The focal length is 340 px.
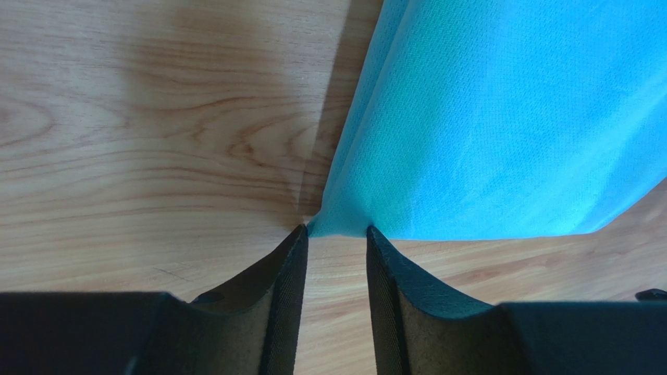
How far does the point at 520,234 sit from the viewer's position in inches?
8.36

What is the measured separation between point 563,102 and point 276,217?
0.14 m

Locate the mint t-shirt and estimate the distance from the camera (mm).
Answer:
[501,117], 145 mm

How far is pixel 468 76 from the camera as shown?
12.6cm

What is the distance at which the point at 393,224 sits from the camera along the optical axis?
16.1 centimetres

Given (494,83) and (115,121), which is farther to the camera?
(494,83)

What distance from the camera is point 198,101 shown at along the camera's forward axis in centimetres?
10.5

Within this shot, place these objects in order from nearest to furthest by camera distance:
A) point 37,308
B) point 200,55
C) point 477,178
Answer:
point 37,308 < point 200,55 < point 477,178

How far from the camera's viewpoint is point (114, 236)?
12.0cm

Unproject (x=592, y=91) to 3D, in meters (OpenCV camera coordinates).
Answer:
(0.116, -0.045, 0.153)

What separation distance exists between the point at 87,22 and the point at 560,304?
0.371 feet

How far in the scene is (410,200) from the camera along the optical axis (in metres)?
0.15

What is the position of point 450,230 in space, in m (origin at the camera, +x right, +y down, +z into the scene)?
(0.061, 0.022, 0.183)

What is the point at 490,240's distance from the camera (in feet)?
0.68

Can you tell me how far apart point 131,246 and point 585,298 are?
0.42 m

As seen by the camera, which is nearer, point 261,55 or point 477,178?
point 261,55

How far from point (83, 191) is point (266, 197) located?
60mm

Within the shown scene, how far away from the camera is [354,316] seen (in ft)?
0.69
